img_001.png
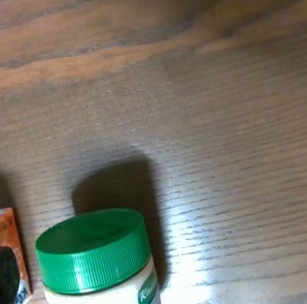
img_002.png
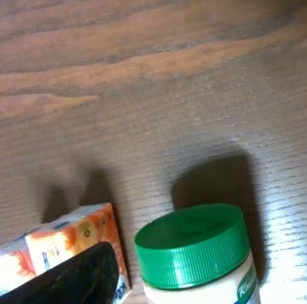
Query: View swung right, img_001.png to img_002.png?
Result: no
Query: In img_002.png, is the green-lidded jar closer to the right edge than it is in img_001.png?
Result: yes
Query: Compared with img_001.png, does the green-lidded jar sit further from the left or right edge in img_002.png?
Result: left
